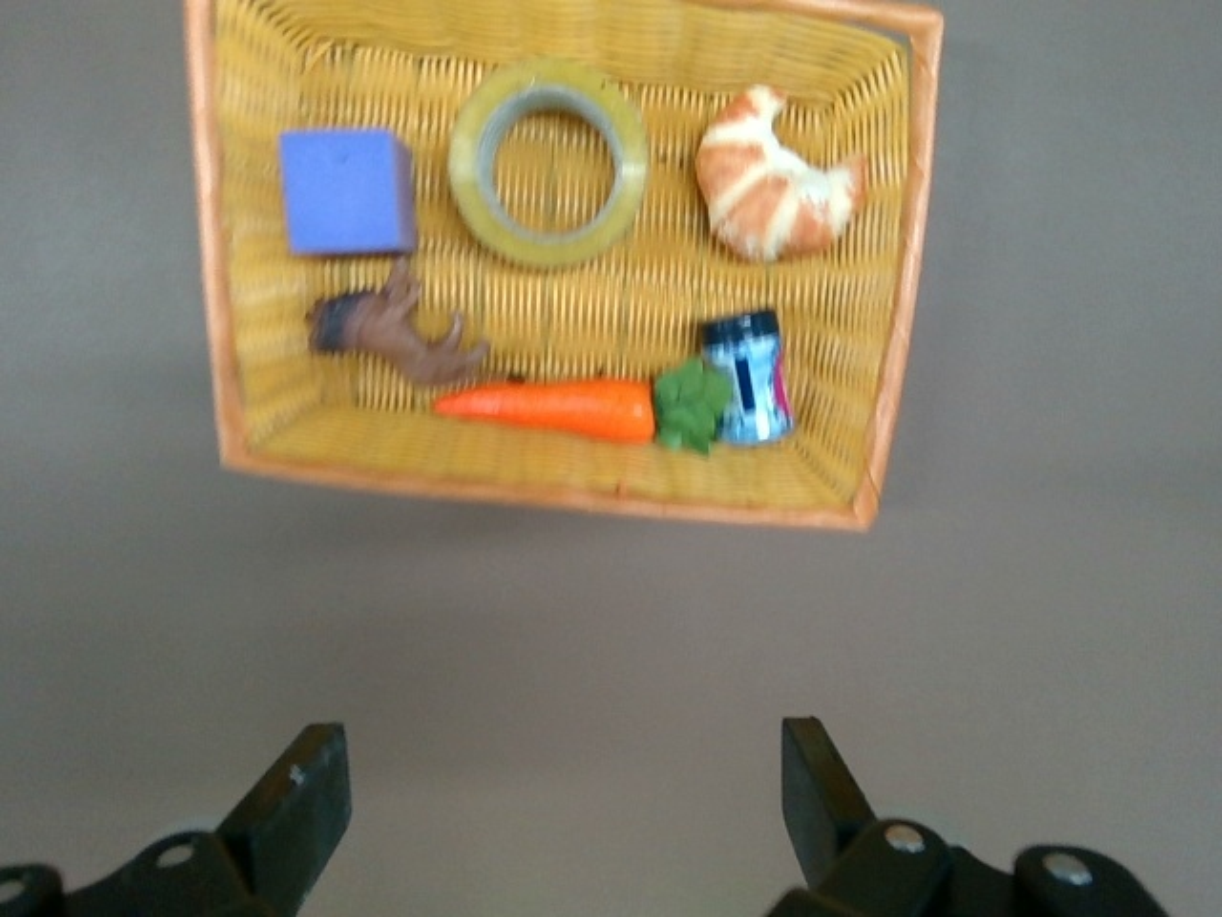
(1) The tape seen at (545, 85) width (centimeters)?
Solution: 10.9 cm
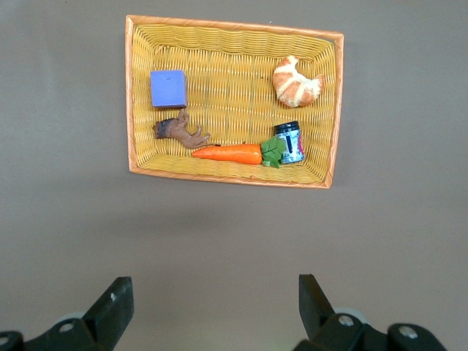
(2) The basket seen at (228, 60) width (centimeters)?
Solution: 39.6 cm
